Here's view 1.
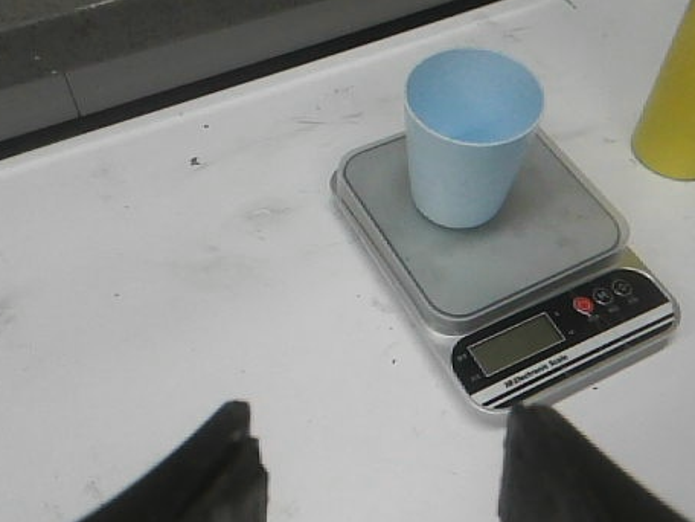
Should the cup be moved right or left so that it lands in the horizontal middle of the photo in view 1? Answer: Left.
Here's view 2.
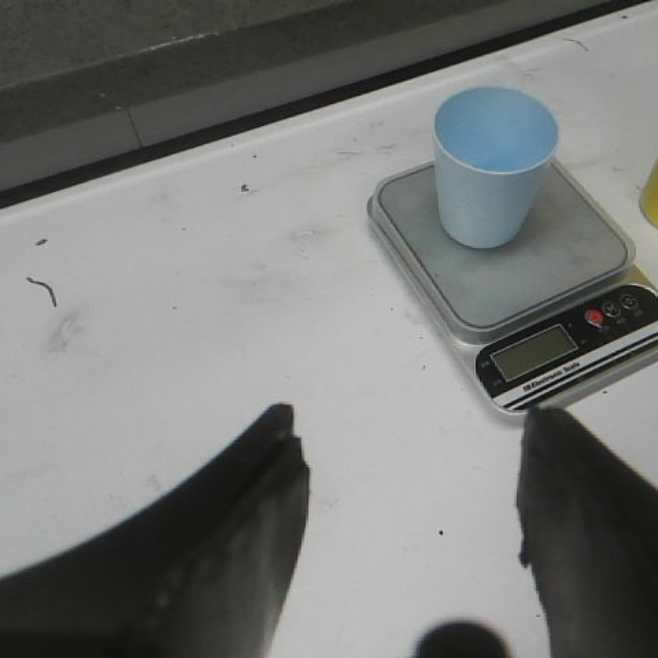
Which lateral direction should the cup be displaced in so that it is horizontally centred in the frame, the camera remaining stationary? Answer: Left.
